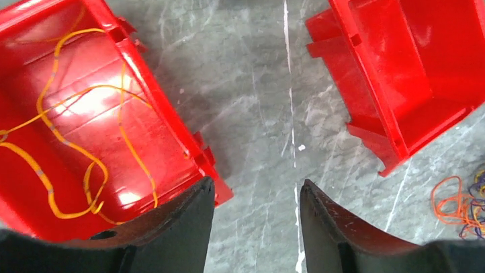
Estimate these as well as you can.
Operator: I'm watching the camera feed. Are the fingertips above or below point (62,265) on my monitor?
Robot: above
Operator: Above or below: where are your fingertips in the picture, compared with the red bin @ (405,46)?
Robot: below
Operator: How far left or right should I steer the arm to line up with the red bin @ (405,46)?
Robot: 146 mm right
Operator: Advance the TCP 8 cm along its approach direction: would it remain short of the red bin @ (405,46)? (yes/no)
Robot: yes
